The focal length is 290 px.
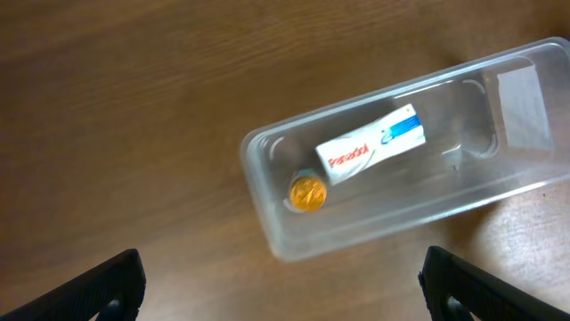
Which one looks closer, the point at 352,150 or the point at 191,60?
the point at 352,150

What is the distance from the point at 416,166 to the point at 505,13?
0.690 ft

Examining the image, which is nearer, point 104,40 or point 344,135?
point 344,135

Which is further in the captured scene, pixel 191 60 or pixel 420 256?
pixel 420 256

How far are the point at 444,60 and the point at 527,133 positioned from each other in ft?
0.468

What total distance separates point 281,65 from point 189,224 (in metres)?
0.234

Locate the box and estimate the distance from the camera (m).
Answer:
(370,145), 0.327 m

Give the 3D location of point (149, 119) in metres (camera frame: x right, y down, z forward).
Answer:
(-0.172, -0.052, 0.361)

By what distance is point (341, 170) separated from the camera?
33.2 cm

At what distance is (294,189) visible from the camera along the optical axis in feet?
1.057

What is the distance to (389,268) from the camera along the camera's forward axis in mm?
384

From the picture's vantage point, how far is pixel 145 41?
0.352m

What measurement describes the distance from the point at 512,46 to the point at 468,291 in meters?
0.400

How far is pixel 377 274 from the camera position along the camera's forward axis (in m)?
0.385

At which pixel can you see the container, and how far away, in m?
[258,182], 0.370 m

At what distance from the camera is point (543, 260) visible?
382mm

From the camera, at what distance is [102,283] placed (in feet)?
0.244

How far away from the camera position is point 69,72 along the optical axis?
0.358m

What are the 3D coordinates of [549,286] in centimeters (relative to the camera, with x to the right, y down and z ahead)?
(35.5, 16.8, 38.6)
